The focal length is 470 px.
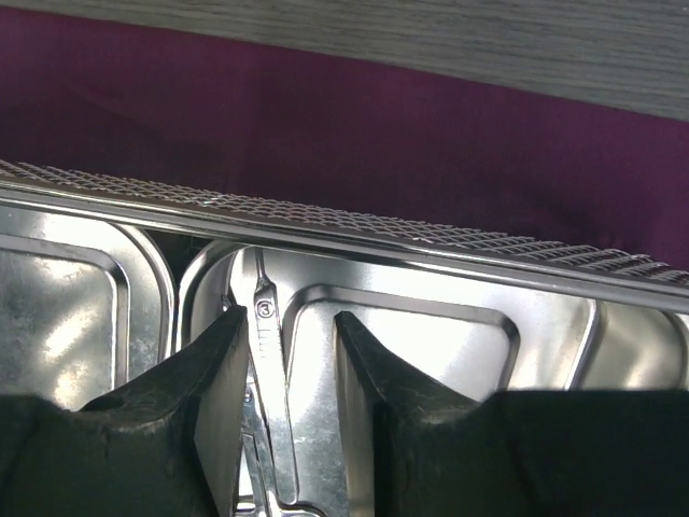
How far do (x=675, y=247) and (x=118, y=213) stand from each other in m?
0.201

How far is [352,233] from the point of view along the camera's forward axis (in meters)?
0.117

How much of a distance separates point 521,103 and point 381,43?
5.5 centimetres

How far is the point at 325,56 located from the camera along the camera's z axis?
16.6 centimetres

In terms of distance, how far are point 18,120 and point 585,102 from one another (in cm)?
21.0

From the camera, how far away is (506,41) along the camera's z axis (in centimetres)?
16.7

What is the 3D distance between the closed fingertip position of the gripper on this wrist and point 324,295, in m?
0.040

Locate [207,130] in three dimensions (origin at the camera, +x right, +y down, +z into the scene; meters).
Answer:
(-0.052, -0.048, 0.171)

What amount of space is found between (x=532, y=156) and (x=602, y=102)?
0.095 ft

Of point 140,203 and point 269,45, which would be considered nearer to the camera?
point 140,203

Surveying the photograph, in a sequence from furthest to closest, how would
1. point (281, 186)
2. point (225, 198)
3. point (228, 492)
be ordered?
point (281, 186), point (225, 198), point (228, 492)

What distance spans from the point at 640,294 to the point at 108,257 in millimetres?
178

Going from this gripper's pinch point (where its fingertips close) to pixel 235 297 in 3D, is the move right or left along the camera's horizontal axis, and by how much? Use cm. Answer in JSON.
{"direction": "left", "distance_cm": 2.5}

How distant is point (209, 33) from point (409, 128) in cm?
7.9

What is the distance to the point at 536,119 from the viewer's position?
0.176 metres

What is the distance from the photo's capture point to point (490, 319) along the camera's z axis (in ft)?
0.634

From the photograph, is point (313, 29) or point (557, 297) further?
point (557, 297)

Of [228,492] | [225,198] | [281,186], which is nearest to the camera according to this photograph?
[228,492]

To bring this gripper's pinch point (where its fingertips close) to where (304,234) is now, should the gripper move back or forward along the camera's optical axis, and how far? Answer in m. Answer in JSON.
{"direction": "back", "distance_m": 0.033}

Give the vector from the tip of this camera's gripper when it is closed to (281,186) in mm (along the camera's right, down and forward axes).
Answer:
(-6, -47, 30)

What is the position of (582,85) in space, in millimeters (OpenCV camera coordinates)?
(84, -61, 173)

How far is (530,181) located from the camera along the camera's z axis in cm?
18.2

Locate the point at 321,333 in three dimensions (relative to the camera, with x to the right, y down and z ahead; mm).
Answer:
(-10, 31, 191)

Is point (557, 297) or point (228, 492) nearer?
point (228, 492)

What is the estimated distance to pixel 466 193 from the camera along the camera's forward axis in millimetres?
182

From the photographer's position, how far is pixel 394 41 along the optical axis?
16.6cm

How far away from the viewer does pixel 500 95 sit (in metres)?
0.173
